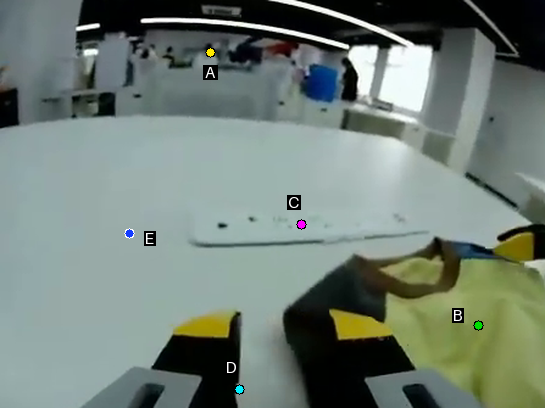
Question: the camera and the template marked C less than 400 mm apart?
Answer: yes

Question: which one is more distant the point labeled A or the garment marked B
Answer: the point labeled A

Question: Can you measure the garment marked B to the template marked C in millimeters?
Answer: 204 mm

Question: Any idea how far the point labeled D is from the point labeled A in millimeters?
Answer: 6071 mm

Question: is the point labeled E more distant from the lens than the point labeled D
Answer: yes

